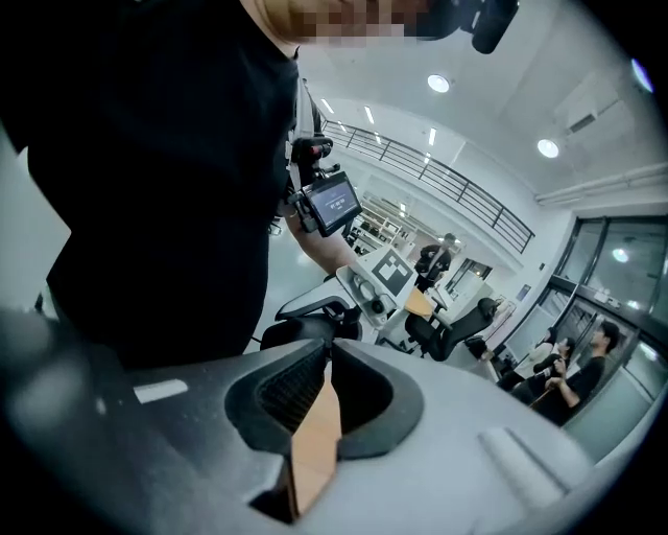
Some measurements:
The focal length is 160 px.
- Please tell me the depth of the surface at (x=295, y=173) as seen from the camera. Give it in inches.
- 10.0 in from the camera.
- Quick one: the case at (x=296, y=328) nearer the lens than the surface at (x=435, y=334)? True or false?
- True.
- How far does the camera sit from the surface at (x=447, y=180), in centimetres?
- Looks like 298.1 cm.
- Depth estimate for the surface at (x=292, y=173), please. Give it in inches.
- The camera is 10.0 in from the surface at (x=292, y=173).
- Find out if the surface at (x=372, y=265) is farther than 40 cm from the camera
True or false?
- False.
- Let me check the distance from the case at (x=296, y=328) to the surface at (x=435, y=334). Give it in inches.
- approx 59.6 in
